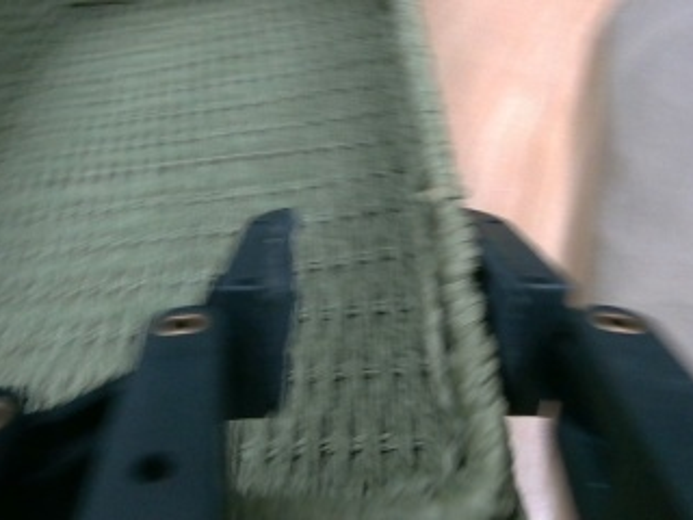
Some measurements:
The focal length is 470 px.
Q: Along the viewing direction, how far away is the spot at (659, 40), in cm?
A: 28.6 centimetres
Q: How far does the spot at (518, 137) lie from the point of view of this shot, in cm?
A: 25.5 centimetres
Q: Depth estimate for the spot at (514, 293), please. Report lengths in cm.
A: 7.9 centimetres
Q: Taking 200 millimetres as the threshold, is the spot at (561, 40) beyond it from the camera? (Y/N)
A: Y
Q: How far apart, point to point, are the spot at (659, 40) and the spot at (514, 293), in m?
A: 0.298 metres
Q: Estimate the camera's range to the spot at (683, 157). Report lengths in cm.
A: 23.5 centimetres
